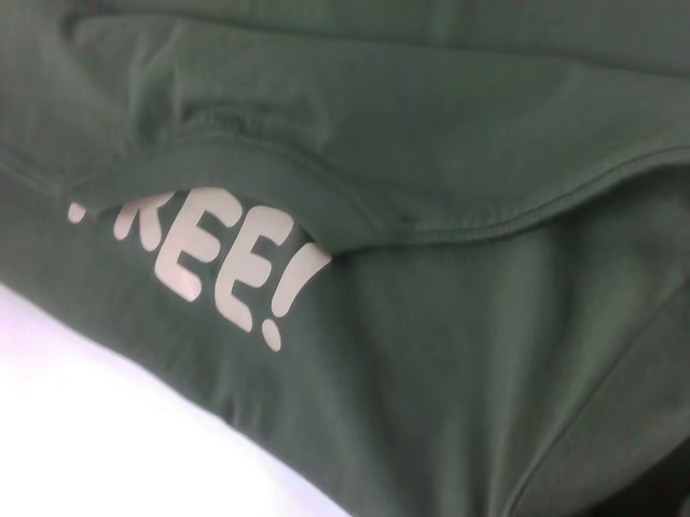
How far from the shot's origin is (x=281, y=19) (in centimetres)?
31.2

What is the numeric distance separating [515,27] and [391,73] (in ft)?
0.171

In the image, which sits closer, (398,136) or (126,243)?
(398,136)

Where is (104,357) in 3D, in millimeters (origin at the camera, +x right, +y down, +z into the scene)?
(-121, 48, 323)

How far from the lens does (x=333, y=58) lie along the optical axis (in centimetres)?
28.9

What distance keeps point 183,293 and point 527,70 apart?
17.9 cm

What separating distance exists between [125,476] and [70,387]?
0.058 meters

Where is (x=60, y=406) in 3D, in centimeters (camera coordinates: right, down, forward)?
(-14.6, 7.4, 33.2)

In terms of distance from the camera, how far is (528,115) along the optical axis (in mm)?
250

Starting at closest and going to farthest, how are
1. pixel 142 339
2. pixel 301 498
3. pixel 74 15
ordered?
pixel 301 498, pixel 142 339, pixel 74 15

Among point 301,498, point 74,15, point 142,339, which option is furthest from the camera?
point 74,15

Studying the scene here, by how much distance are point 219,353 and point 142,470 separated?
0.066 m

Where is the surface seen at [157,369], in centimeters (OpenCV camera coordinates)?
(-8.8, 5.0, 29.8)

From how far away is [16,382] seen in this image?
1.149ft

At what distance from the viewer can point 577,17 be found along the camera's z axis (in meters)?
0.246

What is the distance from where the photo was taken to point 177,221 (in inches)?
12.34

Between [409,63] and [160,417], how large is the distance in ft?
0.633

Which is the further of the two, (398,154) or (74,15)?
(74,15)

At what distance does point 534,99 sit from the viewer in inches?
9.87

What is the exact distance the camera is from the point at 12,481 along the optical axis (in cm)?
34.0

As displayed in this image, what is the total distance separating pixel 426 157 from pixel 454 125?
0.055ft

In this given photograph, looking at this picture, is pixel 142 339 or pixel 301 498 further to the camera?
pixel 142 339

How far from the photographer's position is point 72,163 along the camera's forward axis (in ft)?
1.152
